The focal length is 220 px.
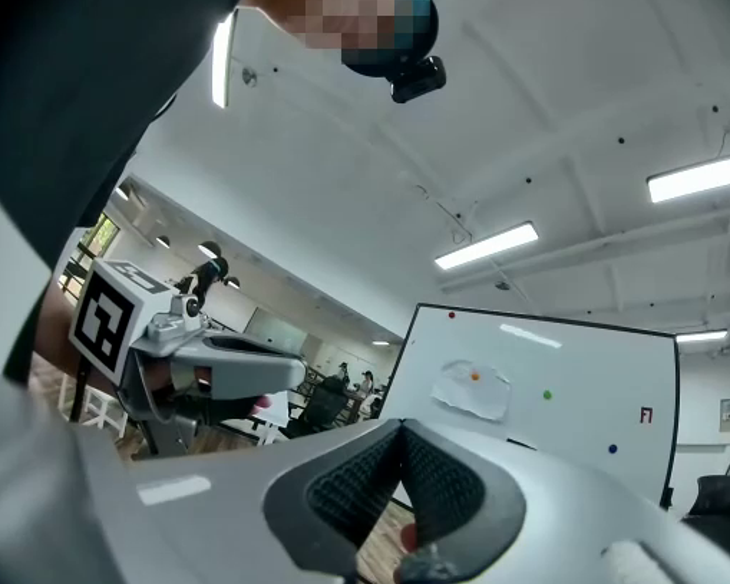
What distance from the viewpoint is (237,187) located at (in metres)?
3.62

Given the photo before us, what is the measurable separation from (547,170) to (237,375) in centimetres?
291.5

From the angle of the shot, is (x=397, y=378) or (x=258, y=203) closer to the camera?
(x=397, y=378)

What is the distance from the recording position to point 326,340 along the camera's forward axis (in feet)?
18.66

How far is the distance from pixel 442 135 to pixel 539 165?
44.65 inches

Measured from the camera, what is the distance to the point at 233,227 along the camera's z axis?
355.3 cm

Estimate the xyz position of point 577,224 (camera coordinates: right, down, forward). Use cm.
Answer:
(257.5, -92.5, 187.5)

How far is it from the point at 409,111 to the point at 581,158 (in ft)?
6.25

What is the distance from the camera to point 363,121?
2.35 meters

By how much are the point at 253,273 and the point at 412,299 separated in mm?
4387

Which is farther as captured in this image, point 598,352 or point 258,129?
point 258,129

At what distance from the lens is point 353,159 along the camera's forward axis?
8.828ft

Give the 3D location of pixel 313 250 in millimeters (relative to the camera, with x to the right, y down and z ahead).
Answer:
(-995, -799, 4169)

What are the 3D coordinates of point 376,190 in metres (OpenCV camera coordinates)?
(0.132, -1.439, 2.940)

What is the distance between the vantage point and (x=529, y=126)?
1.48 meters

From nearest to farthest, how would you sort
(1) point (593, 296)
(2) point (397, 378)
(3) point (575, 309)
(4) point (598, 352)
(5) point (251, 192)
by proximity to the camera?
(4) point (598, 352) → (2) point (397, 378) → (1) point (593, 296) → (3) point (575, 309) → (5) point (251, 192)

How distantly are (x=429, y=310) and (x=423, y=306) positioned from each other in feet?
0.15

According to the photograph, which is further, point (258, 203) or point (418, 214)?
point (258, 203)

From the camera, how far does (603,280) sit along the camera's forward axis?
1987 millimetres

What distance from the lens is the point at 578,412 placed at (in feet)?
1.48

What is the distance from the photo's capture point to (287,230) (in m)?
4.00

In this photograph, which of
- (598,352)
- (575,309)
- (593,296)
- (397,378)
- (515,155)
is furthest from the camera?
(575,309)

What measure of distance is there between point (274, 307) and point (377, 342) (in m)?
2.95
